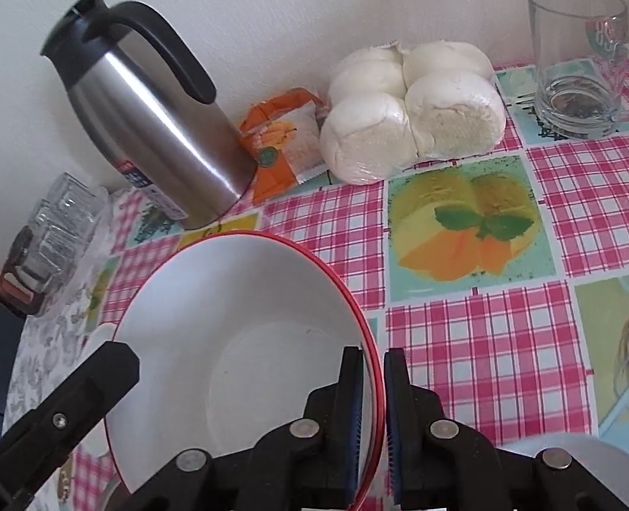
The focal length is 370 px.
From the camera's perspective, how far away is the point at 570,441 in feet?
0.36

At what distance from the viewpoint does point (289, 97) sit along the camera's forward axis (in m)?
0.37

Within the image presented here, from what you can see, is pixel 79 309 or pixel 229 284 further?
pixel 79 309

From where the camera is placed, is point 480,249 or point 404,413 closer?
point 404,413

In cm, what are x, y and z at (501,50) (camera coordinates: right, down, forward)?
(20.4, -23.9, 33.0)

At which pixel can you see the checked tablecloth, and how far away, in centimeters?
(568, 317), 17.8 centimeters

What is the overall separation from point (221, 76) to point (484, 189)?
35.0 cm

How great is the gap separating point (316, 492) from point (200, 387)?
0.323 ft

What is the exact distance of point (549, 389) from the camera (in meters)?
0.16

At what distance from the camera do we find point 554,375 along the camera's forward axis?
0.547 ft

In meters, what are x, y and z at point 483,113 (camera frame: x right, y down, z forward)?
(0.118, -0.104, 0.228)

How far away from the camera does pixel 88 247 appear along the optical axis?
517 millimetres

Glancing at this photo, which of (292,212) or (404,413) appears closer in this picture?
(404,413)

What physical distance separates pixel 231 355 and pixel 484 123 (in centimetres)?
22.9

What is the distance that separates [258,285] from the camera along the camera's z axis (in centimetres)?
14.4

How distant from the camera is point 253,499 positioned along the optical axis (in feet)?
0.19

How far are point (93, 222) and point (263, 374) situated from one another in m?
0.54

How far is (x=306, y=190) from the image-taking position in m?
0.34
